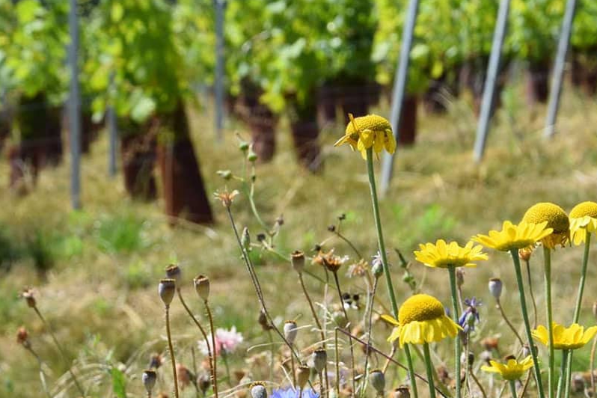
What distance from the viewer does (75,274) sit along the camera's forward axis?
18.6 ft

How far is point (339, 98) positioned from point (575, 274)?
512 centimetres

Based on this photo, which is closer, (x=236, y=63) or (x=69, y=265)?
(x=69, y=265)

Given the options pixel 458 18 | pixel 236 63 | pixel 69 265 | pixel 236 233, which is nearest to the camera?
pixel 236 233

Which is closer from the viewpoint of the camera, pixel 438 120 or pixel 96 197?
pixel 96 197

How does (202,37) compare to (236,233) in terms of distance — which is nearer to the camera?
(236,233)

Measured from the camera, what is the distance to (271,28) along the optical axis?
9347mm

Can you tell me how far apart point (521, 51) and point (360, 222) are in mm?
7201

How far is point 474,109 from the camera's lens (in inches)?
454

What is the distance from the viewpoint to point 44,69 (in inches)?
398

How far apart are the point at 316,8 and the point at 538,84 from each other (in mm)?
4964

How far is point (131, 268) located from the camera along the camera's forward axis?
5288 mm

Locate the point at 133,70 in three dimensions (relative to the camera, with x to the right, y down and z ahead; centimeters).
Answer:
(-107, -84, 746)

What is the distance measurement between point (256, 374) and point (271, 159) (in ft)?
24.1

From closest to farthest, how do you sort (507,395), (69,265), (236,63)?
(507,395) < (69,265) < (236,63)

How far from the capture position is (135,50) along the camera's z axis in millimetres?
7403

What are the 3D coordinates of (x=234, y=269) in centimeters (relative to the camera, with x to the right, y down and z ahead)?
(-31, 35, 537)

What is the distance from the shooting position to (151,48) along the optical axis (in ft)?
24.1

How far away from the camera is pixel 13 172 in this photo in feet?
35.6

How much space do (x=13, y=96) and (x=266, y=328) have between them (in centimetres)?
1055

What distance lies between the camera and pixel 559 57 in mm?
9092

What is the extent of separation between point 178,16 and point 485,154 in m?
5.18

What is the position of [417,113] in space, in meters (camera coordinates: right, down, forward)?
(1.53, -1.10, 13.83)
